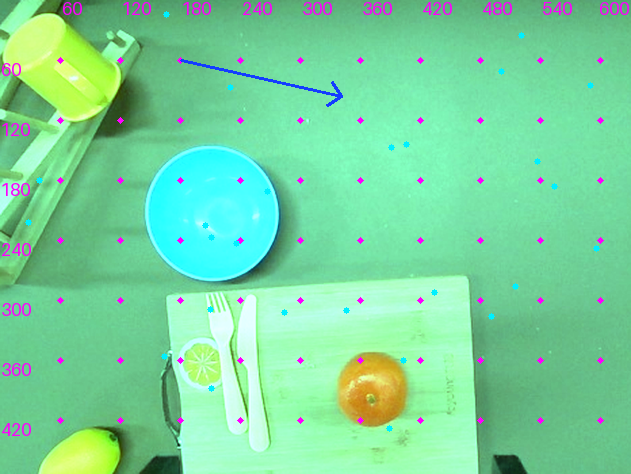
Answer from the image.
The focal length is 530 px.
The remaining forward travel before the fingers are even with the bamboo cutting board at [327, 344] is 40 centimetres.
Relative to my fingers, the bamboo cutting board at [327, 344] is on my left.
